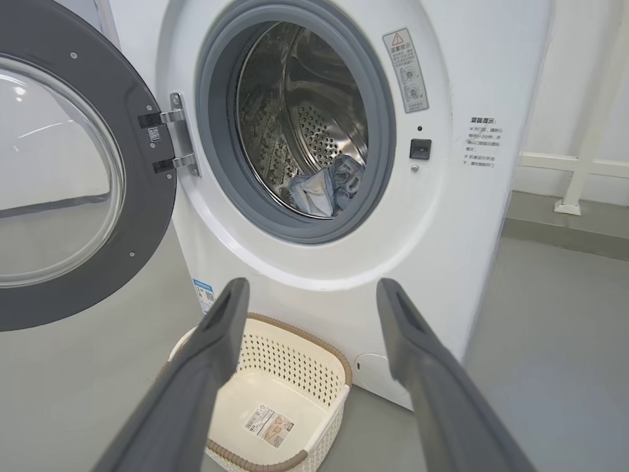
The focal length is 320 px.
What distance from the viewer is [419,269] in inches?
15.58

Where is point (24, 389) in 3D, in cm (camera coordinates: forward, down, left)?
(61.9, 31.6, 59.4)

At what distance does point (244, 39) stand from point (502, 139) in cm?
33.8

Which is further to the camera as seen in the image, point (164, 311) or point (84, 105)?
point (164, 311)

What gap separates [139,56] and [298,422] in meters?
0.63

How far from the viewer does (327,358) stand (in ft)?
1.72

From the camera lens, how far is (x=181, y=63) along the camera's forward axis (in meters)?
0.45

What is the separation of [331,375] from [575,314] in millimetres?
601

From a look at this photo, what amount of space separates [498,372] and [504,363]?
0.03 meters

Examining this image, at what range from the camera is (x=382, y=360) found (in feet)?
1.68

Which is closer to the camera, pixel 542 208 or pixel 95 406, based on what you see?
pixel 95 406

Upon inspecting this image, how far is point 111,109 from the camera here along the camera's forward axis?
421 mm

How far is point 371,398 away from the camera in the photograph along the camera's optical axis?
576mm

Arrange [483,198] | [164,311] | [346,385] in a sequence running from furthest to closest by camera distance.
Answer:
[164,311] → [346,385] → [483,198]

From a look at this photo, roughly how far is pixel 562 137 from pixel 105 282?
120.2cm

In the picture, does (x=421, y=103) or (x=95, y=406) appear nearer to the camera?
(x=421, y=103)

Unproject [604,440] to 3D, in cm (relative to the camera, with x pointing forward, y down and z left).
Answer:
(49.1, 31.4, -44.4)

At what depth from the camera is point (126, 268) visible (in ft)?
1.68

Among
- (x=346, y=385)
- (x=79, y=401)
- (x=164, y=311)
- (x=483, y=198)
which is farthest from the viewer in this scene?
(x=164, y=311)

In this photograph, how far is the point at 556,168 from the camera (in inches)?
37.76

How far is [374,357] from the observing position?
515 millimetres

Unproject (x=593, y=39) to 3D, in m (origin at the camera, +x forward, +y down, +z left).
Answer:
(0.816, -0.504, -0.718)

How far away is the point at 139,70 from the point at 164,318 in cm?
56.9
